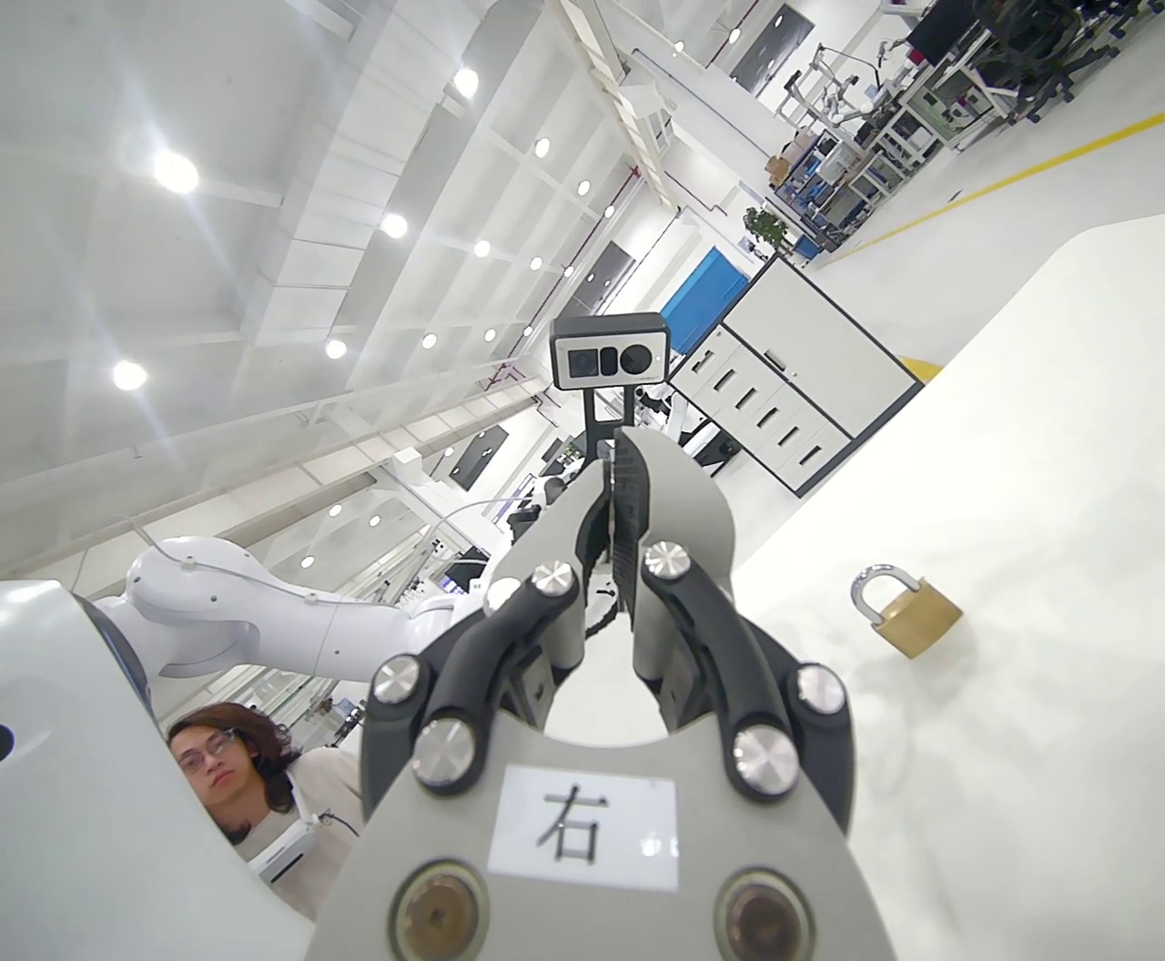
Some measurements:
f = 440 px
| longest side of the brass padlock | 63 millimetres |
| the brass padlock est. width | 45 millimetres |
| depth at the brass padlock | 264 millimetres |
